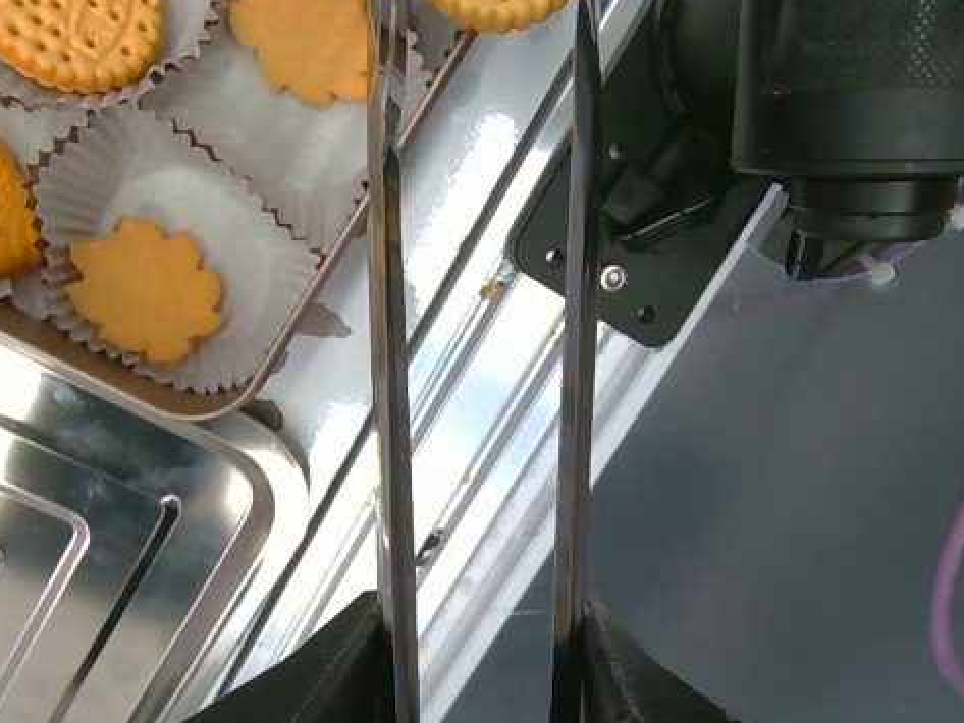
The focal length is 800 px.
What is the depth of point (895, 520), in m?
0.356
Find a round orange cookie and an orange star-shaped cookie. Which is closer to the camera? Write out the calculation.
Round orange cookie: at (76, 35), depth ≈ 20.7 cm
Orange star-shaped cookie: at (149, 296), depth ≈ 23.8 cm
Depths: 20.7 < 23.8
Closer to the camera: round orange cookie
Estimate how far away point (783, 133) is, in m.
0.158
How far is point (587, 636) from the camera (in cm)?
12.0
